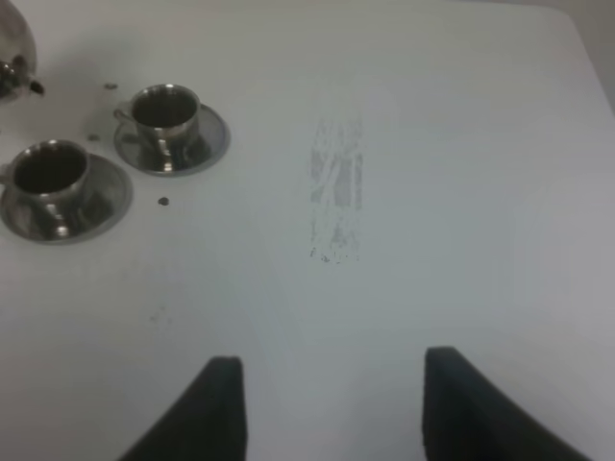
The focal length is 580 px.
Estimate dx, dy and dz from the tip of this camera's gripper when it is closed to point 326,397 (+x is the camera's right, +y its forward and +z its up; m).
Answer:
(0.008, 0.247, -0.072)

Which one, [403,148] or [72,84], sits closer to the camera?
[403,148]

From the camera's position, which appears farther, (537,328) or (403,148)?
(403,148)

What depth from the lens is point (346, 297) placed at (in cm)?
41.5

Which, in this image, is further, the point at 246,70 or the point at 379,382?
the point at 246,70

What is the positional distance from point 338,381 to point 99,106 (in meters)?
0.341

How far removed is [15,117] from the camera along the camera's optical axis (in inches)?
20.53

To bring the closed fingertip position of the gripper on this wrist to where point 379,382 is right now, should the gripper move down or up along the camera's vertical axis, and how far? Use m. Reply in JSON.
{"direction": "down", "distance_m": 0.065}

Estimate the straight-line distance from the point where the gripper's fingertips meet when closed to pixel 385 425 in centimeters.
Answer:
25.6

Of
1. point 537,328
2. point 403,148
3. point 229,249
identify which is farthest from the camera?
point 403,148

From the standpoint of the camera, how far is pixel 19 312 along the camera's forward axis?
399 mm

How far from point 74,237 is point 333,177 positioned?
0.210 m

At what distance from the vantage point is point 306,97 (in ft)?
1.832

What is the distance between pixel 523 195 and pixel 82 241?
0.355m

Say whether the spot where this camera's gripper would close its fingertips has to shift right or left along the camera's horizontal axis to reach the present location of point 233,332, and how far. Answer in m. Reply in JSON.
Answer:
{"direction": "left", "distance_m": 0.054}

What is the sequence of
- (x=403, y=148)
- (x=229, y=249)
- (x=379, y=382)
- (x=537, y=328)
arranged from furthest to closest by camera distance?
1. (x=403, y=148)
2. (x=229, y=249)
3. (x=537, y=328)
4. (x=379, y=382)

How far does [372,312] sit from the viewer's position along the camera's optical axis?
40.8cm

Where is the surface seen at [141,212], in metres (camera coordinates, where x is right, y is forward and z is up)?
(-0.129, 0.459, 0.017)

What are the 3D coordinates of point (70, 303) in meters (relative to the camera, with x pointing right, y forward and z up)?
(-0.163, 0.405, -0.048)

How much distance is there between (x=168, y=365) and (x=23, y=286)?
12.5 cm

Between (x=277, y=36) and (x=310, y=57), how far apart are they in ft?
0.167

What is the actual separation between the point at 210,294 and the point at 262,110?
0.206 meters

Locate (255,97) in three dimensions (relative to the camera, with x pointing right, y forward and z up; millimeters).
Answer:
(-48, 555, 131)

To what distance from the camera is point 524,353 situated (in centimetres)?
39.2

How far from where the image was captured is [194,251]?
437mm

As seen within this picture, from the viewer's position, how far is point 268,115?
539mm

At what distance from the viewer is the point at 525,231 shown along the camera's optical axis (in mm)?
460
